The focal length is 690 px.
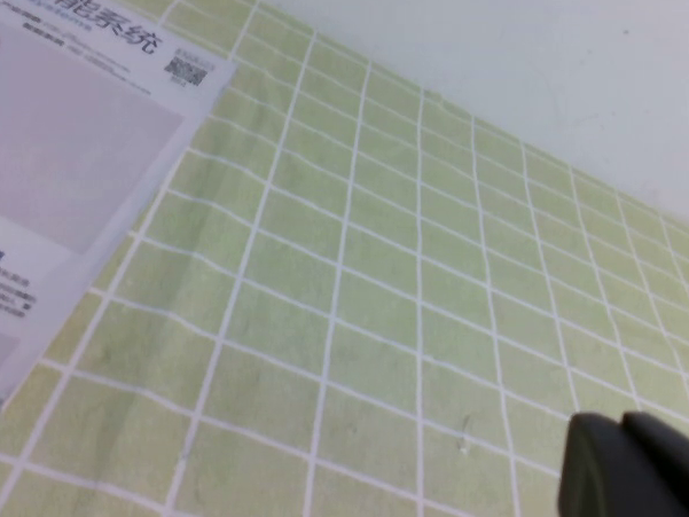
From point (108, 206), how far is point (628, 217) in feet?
1.517

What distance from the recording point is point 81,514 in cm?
21.8

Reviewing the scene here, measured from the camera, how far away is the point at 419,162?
1.633ft

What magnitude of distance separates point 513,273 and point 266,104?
0.633 ft

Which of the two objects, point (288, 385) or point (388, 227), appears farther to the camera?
point (388, 227)

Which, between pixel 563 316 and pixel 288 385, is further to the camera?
pixel 563 316

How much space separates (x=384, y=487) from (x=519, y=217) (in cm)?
28.6

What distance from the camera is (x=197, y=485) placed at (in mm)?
244

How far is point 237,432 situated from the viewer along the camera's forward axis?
267mm

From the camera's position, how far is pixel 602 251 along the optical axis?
1.769 ft

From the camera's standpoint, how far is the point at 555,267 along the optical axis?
1.593 ft

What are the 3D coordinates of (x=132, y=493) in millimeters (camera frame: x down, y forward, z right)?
(78, 231, -71)

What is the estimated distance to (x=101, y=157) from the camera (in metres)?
0.336

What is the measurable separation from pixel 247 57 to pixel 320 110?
61 mm

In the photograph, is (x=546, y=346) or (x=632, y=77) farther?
(x=632, y=77)

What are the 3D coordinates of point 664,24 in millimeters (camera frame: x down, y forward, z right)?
(-180, 546, 246)

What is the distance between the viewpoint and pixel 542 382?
38.6 centimetres
